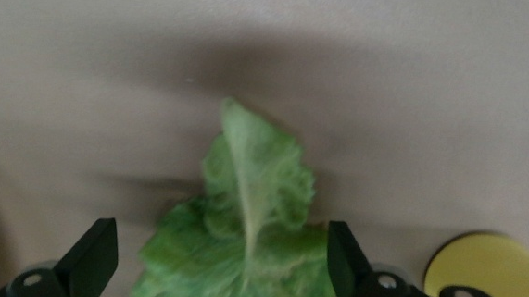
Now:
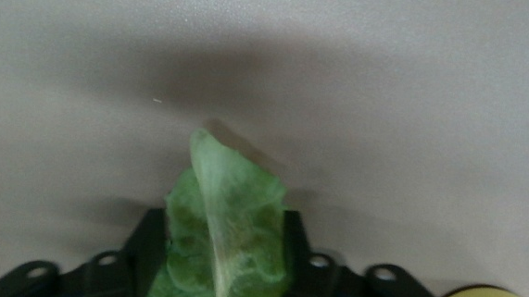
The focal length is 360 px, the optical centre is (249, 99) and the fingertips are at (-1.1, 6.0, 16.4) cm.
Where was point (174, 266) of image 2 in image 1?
[211, 218]
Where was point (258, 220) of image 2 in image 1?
[279, 175]
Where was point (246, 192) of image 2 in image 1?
[269, 150]
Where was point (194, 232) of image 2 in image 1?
[225, 189]
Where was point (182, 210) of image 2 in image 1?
[214, 171]
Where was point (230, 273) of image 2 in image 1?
[257, 221]
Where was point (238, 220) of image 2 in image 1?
[262, 174]
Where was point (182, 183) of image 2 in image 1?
[214, 148]
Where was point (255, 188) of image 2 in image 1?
[275, 146]
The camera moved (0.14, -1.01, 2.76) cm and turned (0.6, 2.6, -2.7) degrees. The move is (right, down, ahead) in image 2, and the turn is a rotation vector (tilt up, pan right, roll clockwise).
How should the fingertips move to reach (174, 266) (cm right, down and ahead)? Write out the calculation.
Same point in image 1: (211, 218)
Lens distortion: small
With the camera's turn undone = (211, 218) rotated by (-0.6, -2.6, 2.7) degrees = (189, 221)
Parallax in y = 221 - 266 = -45 px
Pixels from centre = 221 - 99 = 122 px
Depth = (focal length * move down - pixels from centre * move ahead) / parallax = (360 * (-1.01) - 122 * 2.76) / (-45) = (-363.6 - 336.72) / (-45) = -700.32 / (-45) = 15.6 cm
Right of the camera = (x - centre x) * depth / focal length = (174 - 249) * 15.6 / 360 = -3.2 cm
Down from the camera = (y - centre y) * depth / focal length = (266 - 99) * 15.6 / 360 = 7.2 cm
From the fingertips = (right, down, depth) - fingertips = (-3.2, 7.2, 15.6) - (-1.1, 6.0, 16.4) = (-2.1, 1.2, -0.8) cm
Between the fingers? maybe
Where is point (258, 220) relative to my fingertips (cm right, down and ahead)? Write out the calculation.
Same point in image 1: (279, 175)
Lens distortion: small
With the camera's turn undone = (279, 175) rotated by (-0.6, -2.6, 2.7) degrees = (259, 180)
Parallax in y = 180 - 220 = -40 px
Pixels from centre = 180 - 99 = 81 px
Depth = (focal length * move down - pixels from centre * move ahead) / parallax = (360 * (-1.01) - 81 * 2.76) / (-40) = (-363.6 - 223.56) / (-40) = -587.16 / (-40) = 14.7 cm
Right of the camera = (x - centre x) * depth / focal length = (258 - 249) * 14.7 / 360 = 0.4 cm
Down from the camera = (y - centre y) * depth / focal length = (220 - 99) * 14.7 / 360 = 4.9 cm
From the fingertips = (right, down, depth) - fingertips = (0.4, 4.9, 14.7) - (-1.1, 6.0, 16.4) = (1.5, -1.1, -1.7) cm
Between the fingers? maybe
